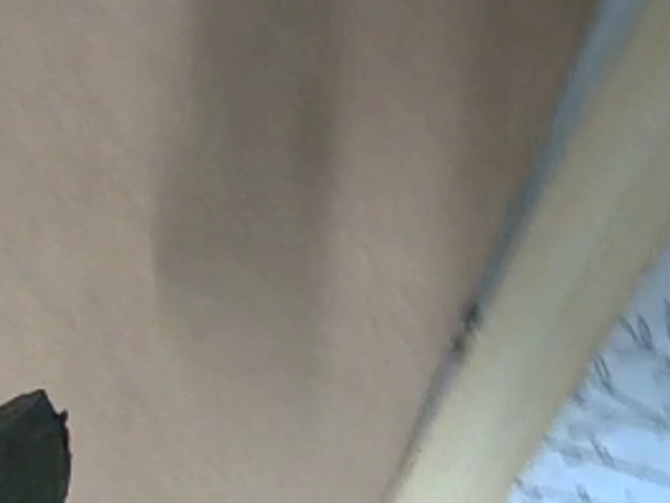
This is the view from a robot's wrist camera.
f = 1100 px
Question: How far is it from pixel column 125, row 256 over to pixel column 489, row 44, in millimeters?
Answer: About 76 mm apart.

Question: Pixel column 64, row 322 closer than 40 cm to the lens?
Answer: Yes.

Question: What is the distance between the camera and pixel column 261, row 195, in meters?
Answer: 0.160 m from the camera.

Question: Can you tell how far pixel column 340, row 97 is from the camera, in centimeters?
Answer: I'd estimate 14.6 cm.

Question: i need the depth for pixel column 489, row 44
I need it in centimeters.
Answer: It's roughly 13.2 cm from the lens.

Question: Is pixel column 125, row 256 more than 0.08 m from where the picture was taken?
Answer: Yes.

